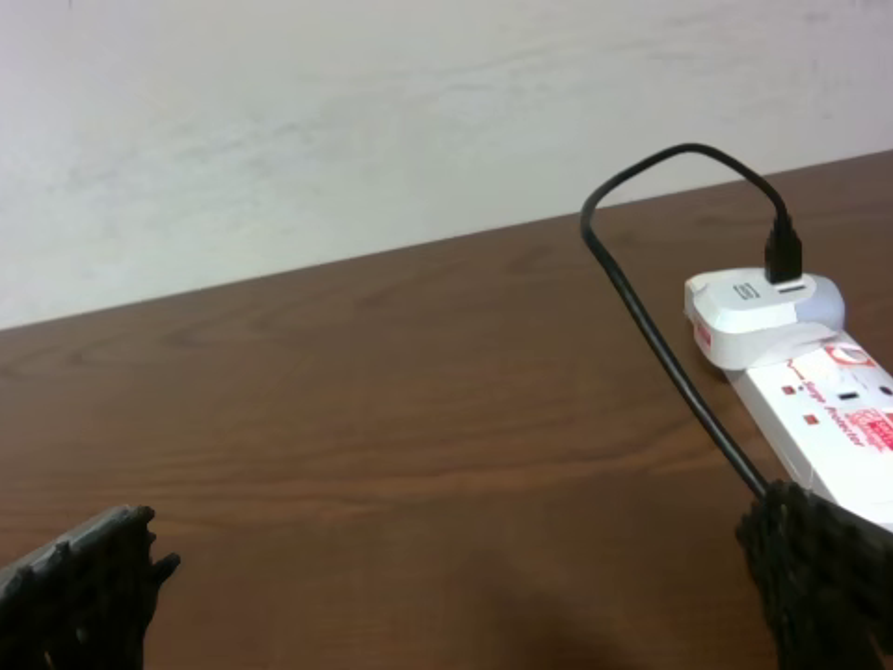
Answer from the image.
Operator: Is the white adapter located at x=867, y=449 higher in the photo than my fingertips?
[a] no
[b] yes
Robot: [b] yes
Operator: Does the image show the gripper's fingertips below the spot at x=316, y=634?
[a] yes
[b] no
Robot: [b] no
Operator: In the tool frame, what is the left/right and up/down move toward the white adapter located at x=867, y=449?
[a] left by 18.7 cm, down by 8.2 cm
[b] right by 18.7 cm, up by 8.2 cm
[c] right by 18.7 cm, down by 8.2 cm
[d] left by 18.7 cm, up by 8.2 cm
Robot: [c] right by 18.7 cm, down by 8.2 cm
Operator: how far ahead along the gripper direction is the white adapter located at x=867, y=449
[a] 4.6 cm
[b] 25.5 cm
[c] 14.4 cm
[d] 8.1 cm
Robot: [c] 14.4 cm
